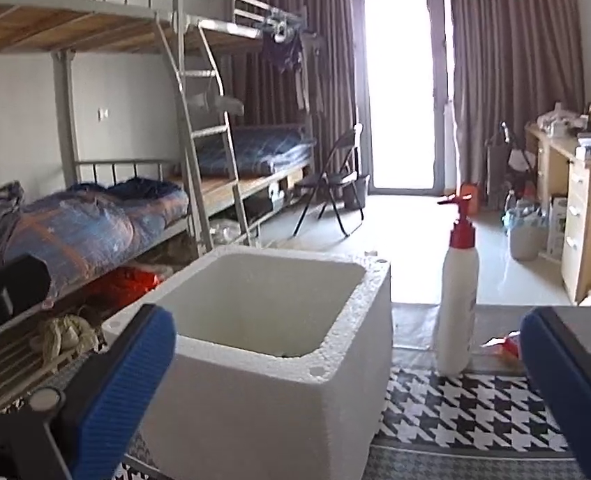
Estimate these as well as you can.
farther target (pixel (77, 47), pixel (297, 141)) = pixel (297, 141)
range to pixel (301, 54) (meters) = 2.97
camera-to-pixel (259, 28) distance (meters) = 2.79
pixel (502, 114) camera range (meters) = 3.23
